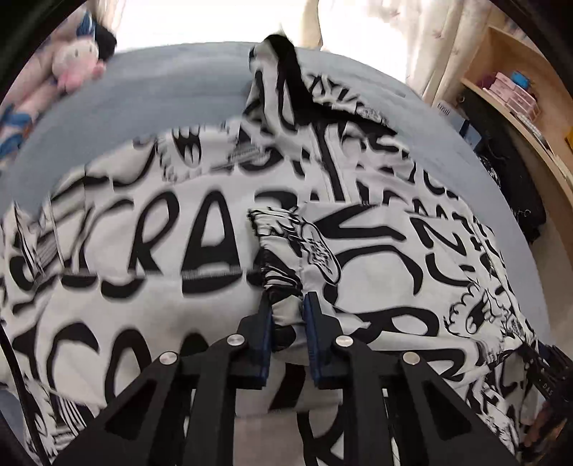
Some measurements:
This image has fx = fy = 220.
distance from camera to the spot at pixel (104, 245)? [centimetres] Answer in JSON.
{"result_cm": 15}
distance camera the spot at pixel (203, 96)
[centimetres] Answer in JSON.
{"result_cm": 30}
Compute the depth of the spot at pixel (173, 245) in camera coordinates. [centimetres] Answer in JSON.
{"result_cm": 17}
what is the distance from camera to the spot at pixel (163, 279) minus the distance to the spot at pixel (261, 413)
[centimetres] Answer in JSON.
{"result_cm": 4}
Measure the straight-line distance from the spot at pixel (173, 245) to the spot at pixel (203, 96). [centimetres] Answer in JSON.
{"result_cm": 29}
